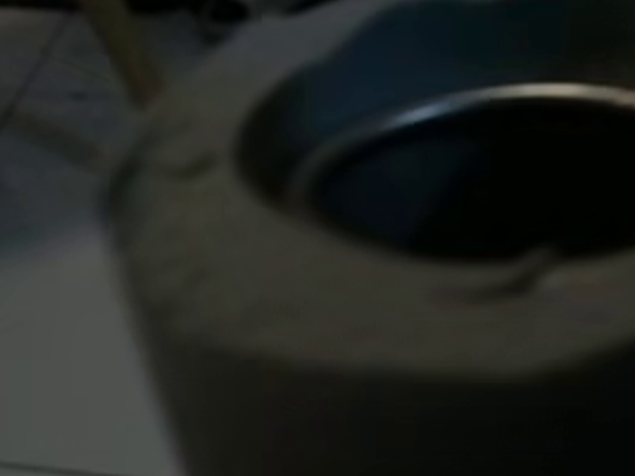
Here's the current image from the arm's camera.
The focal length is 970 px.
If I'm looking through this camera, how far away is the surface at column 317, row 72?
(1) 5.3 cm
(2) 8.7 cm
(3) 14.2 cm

(2) 8.7 cm

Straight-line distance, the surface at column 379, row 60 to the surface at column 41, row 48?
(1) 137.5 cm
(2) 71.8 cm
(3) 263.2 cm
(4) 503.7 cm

(1) 137.5 cm

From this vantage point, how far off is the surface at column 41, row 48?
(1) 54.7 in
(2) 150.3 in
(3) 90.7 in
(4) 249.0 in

(1) 54.7 in

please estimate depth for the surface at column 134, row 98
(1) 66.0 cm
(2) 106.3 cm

(2) 106.3 cm

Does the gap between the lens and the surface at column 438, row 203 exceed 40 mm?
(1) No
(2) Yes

(2) Yes

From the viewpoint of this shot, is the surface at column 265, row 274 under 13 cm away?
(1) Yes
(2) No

(1) Yes

